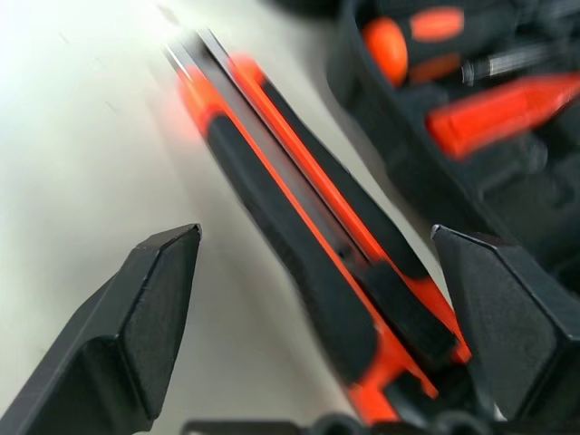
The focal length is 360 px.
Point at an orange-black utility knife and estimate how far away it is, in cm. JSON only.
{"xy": [385, 323], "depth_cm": 9.6}
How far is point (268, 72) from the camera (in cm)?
13.7
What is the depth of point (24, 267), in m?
0.093
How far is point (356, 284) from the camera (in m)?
0.099
